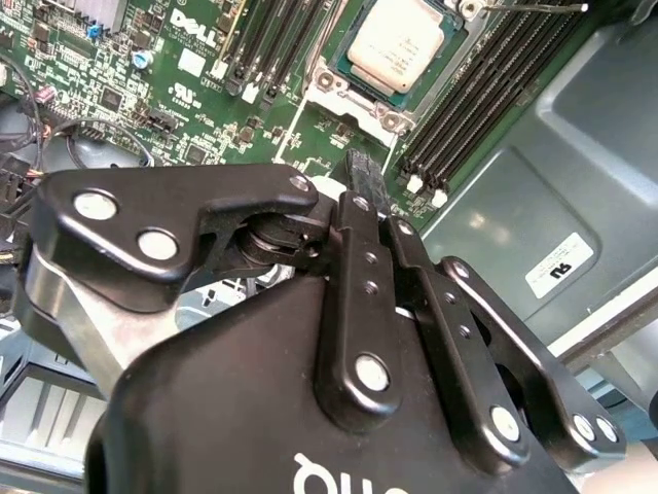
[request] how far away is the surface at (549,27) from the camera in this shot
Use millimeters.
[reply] 223 millimeters
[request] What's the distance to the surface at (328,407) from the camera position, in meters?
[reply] 0.06 meters
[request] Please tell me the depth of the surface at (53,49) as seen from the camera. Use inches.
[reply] 9 inches
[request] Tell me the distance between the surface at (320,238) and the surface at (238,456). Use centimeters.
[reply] 7 centimeters
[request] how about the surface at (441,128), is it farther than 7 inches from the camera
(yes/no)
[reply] yes
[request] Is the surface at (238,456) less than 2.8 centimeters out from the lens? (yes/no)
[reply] no
